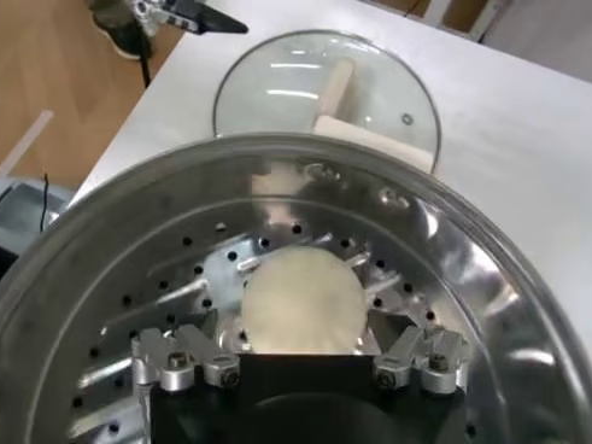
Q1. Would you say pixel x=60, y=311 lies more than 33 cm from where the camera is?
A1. No.

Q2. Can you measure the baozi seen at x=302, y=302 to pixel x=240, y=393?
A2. About 8.3 cm.

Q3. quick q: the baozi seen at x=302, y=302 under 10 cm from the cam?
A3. No.

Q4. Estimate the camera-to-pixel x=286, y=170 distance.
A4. About 25.0 cm.

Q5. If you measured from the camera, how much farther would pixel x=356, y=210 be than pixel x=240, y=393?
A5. About 13.8 cm.

